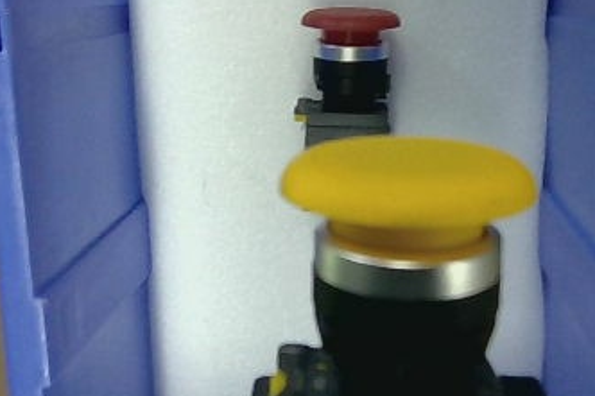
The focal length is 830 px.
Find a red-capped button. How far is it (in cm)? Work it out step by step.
Position in the image: (348, 24)
Opposite edges: (307, 26), (398, 26)
Span in the image = 398 - 307 = 91 px
Physical span ~ 3.4 cm
Distance = focal length * physical span / span in the image = 830 * 3.4 / 91 = 31.0 cm
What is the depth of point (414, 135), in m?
0.348
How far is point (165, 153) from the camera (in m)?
0.351
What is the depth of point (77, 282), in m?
0.284
